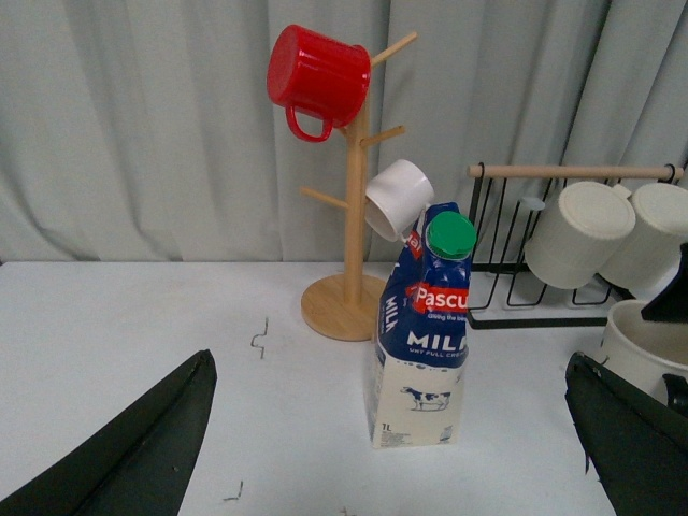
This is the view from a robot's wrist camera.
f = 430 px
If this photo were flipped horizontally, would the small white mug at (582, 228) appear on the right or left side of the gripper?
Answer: left
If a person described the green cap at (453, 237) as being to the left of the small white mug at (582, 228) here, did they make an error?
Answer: no
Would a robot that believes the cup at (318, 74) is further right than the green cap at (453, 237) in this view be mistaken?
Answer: yes
